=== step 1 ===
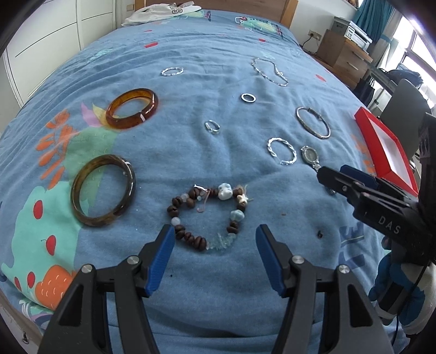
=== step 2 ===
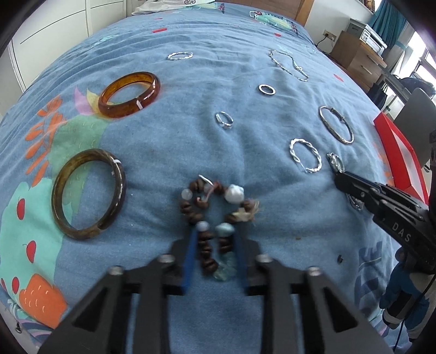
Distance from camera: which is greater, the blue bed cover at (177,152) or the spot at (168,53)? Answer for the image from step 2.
The spot at (168,53)
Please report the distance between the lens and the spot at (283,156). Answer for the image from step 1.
18.1 cm
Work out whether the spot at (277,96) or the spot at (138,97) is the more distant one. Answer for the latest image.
The spot at (277,96)
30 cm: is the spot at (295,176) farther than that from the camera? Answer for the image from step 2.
No
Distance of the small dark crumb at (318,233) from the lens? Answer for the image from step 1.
14.0 cm
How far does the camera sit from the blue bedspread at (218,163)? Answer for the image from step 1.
16.5 cm
